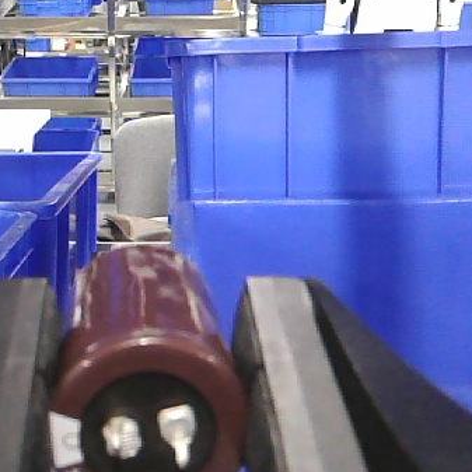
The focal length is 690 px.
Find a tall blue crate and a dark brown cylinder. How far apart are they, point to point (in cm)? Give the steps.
Tall blue crate: pixel (355, 105), depth ~ 59.5 cm
Dark brown cylinder: pixel (146, 357), depth ~ 9.3 cm
Gap in the image plane ~ 18.9 cm
Depth gap = 59.5 - 9.3 = 50.2 cm
Total distance = sqrt(gap in the image plane**2 + depth gap**2) = sqrt(18.9**2 + 50.2**2) = 53.6 cm
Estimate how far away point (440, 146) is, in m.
0.589
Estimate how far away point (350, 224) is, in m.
0.577
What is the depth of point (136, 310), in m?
0.101
